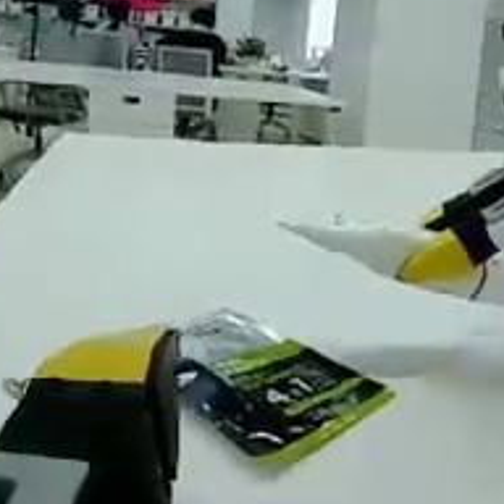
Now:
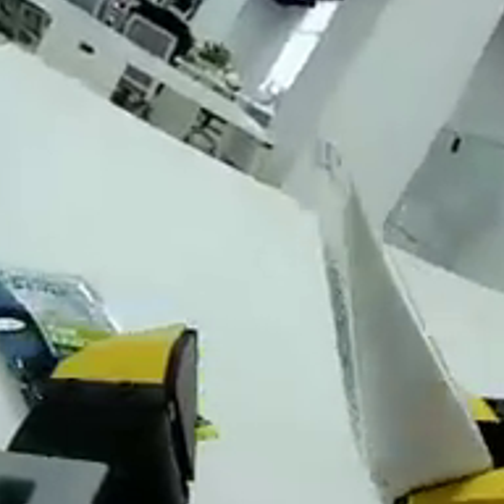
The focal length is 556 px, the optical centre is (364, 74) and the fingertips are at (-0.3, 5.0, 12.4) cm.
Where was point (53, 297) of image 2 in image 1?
[210, 338]
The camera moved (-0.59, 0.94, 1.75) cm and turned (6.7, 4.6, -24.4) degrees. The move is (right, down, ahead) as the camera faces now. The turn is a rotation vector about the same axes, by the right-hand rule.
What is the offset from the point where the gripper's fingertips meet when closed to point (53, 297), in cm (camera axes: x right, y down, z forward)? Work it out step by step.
Match in image 1: (210, 338)
Lens distortion: too large to triangulate
Depth by eye ≈ 28.3 cm
Right of the camera ≈ -19.1 cm
Down from the camera ≈ 13.8 cm
From the fingertips = (right, down, depth) - fingertips = (-19.1, 13.8, 28.3) - (-0.3, 5.0, 12.4) = (-18.8, 8.8, 15.9) cm
Between the fingers? no
